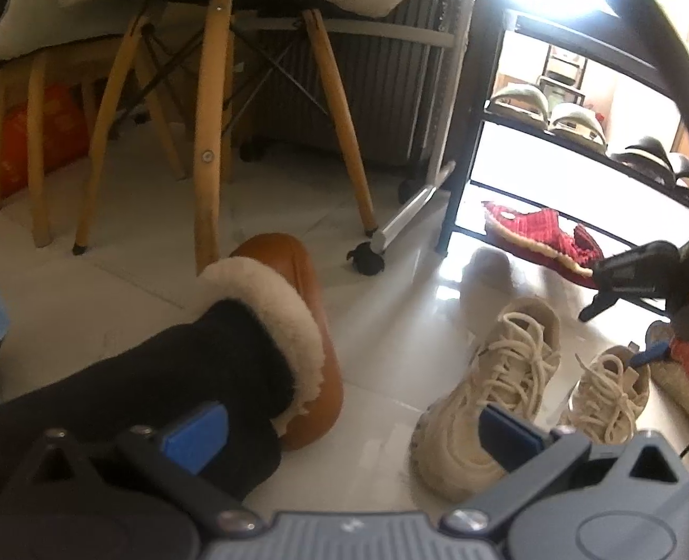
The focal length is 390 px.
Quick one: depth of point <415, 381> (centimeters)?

42.0 centimeters

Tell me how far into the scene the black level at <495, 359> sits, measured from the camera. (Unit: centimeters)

There isn't a black level in this view.

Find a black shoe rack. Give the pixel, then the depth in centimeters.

<474, 113>, 52.3 centimeters

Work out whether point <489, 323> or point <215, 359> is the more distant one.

Point <489, 323>

